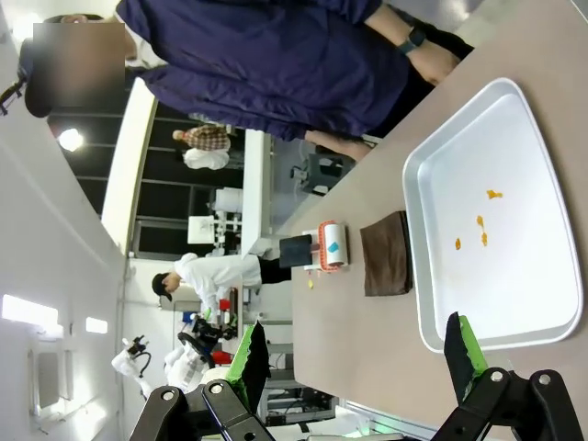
(1) Depth reading at the tray seen at (533, 277)? [feet]
Solution: 1.1 feet
(2) Say the depth of the table seen at (367, 332). [feet]
Solution: 2.3 feet
(3) how far away is the table seen at (367, 332) from the tray seen at (533, 277)
[feet]
Solution: 1.4 feet
(4) From where this photo was taken, how far away is the spot at (483, 420)? [feet]
Solution: 0.2 feet
(5) How far off is the spot at (479, 367) from whoever took this picture? [feet]
Solution: 0.3 feet
(6) Depth reading at the spot at (12, 127)? [feet]
Solution: 5.2 feet
